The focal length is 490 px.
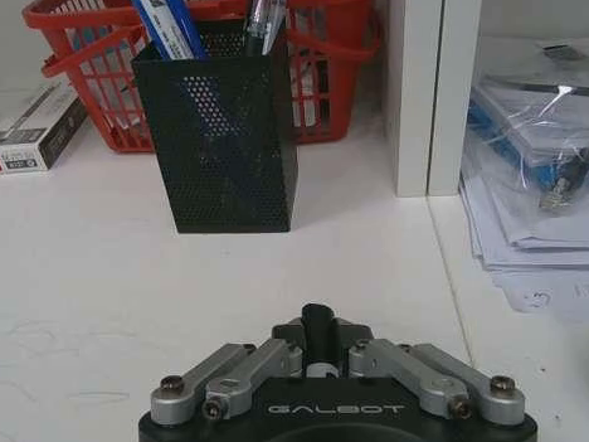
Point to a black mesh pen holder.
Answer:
(218, 124)

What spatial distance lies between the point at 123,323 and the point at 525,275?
0.684 ft

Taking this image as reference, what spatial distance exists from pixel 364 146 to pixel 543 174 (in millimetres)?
132

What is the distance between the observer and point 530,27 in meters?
0.478

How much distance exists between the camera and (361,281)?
263 millimetres

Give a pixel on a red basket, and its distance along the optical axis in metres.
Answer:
(320, 29), 0.324 metres

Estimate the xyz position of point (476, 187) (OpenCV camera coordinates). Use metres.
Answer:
(0.112, -0.021, 0.302)

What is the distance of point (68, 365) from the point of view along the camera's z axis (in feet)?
0.770

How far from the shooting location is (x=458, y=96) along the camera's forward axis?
0.277 m

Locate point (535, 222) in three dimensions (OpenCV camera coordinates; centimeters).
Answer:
(13.0, 0.1, 26.6)

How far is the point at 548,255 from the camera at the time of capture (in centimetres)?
25.7

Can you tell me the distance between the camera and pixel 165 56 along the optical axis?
26.6cm

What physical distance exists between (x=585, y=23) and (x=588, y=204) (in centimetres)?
29.4

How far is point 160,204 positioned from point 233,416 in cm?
23.6

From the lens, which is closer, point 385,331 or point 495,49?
point 385,331

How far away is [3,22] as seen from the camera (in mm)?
500

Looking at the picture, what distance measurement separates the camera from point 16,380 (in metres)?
0.231

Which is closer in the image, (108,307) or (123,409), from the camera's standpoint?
(123,409)

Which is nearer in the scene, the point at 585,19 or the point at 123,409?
the point at 123,409
